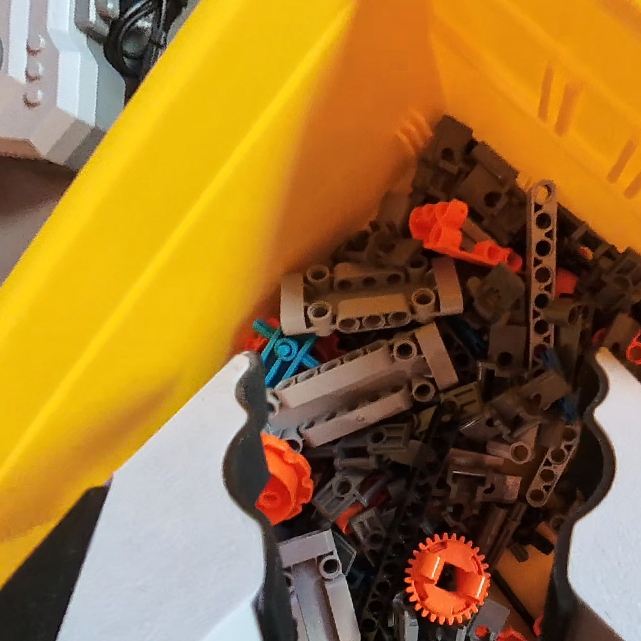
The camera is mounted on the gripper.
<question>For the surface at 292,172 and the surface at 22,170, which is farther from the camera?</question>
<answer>surface at 22,170</answer>
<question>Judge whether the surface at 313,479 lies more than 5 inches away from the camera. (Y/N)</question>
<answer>Y</answer>
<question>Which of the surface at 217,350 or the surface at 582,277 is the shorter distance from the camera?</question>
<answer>surface at 582,277</answer>
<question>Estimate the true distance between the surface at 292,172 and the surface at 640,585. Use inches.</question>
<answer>5.0</answer>
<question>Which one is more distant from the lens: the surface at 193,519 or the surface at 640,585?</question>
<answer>surface at 193,519</answer>
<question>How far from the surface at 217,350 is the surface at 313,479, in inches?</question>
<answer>2.2</answer>
